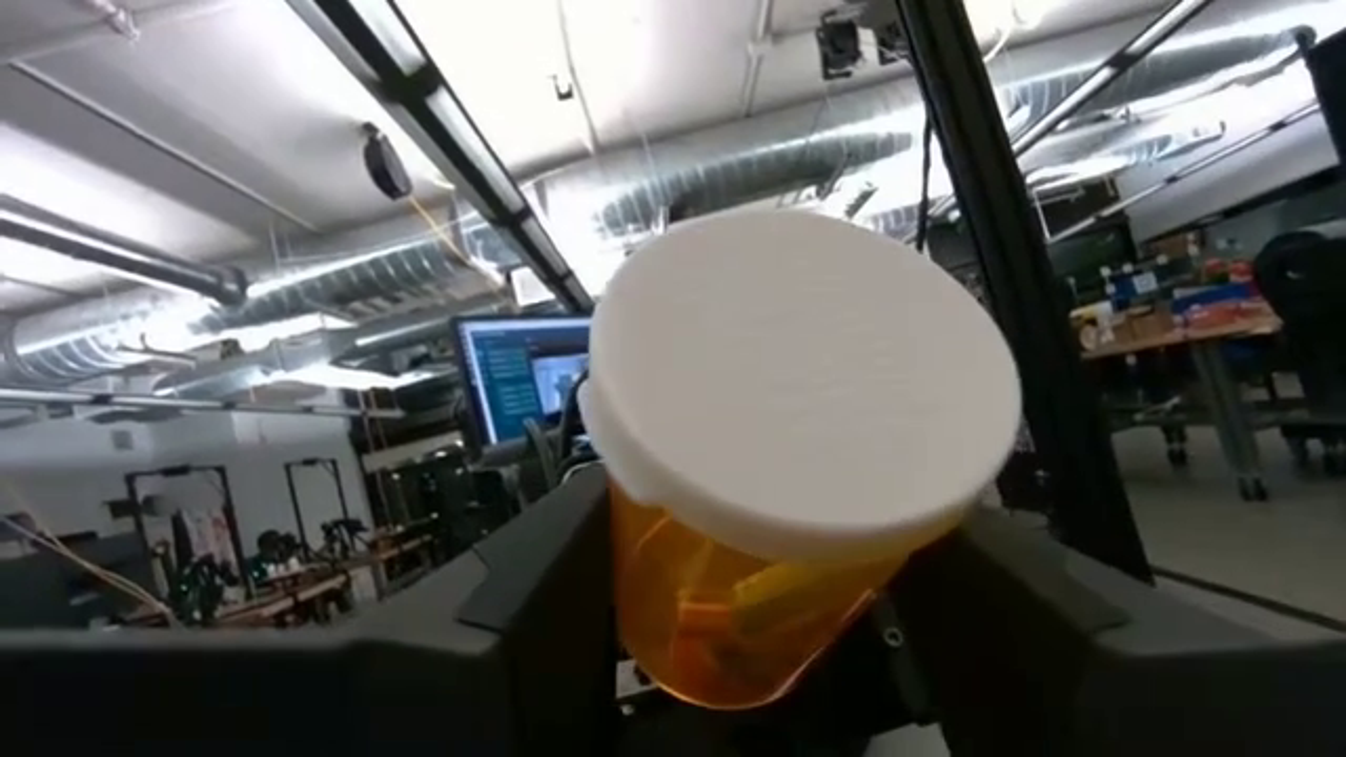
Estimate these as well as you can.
Q: Would the white cap go between two walls 3 cm apart?
A: No
